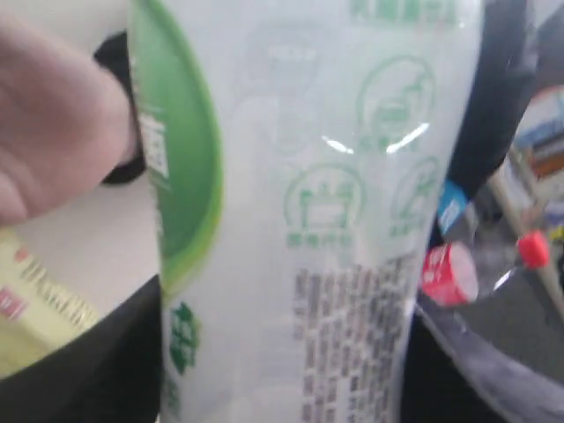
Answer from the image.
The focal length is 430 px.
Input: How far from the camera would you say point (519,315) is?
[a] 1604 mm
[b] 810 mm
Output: [a] 1604 mm
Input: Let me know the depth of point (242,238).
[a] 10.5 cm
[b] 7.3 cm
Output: [b] 7.3 cm
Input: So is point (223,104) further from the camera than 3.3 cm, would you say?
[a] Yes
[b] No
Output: [a] Yes
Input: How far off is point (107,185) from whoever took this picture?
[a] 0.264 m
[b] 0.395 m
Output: [b] 0.395 m
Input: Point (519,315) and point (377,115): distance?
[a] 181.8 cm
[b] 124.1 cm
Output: [a] 181.8 cm
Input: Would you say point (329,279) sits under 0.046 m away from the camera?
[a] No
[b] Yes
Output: [a] No
